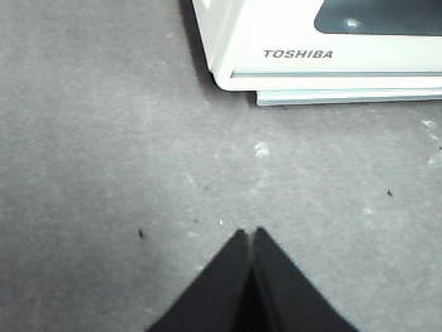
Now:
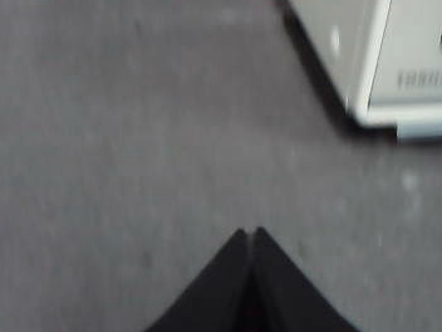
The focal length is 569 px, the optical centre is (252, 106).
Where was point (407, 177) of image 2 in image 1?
[260, 145]
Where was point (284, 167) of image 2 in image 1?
[135, 125]
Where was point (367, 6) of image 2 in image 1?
out of view
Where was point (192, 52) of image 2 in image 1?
out of view
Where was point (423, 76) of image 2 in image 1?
[291, 52]
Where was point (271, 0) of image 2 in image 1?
out of view
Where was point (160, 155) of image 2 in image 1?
out of view
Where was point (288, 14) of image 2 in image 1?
out of view
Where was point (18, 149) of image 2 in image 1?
out of view
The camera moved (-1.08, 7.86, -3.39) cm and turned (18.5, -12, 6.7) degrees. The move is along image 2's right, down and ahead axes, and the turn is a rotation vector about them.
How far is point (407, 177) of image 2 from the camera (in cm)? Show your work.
Match in image 1: (260, 145)
Lens distortion: small
With the camera's turn undone = (260, 145) rotated by (-18.5, 12, -6.7) degrees = (404, 336)
Shift in y = 336 − 177 = 159 px
Pixels from centre = 336 − 106 = 230 px
Depth = (focal length × move down − pixels from centre × move ahead) ÷ shift = (569 × 7.86 − 230 × (-3.39)) ÷ 159 = (4472.34 − (-779.7)) ÷ 159 = 5252.04 ÷ 159 = 33.0 cm
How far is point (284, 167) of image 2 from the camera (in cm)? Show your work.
Match in image 1: (135, 125)
Lens distortion: small
With the camera's turn undone = (135, 125) rotated by (-18.5, 12, -6.7) degrees = (267, 323)
Shift in y = 323 − 167 = 156 px
Pixels from centre = 323 − 106 = 217 px
Depth = (focal length × move down − pixels from centre × move ahead) ÷ shift = (569 × 7.86 − 217 × (-3.39)) ÷ 156 = (4472.34 − (-735.63)) ÷ 156 = 5207.97 ÷ 156 = 33.4 cm
